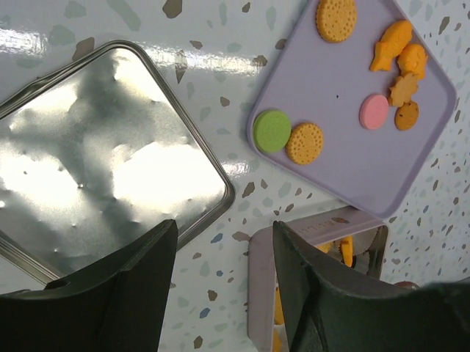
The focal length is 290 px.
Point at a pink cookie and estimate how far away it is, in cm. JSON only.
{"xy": [374, 109], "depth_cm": 35.5}
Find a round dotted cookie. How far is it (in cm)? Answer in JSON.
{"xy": [304, 147], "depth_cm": 31.8}
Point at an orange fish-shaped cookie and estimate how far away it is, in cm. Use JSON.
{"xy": [397, 37], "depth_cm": 32.2}
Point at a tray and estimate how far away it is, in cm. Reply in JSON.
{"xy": [320, 81], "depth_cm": 31.3}
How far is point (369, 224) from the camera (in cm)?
36.0
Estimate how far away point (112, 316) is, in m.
0.072
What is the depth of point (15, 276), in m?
0.241
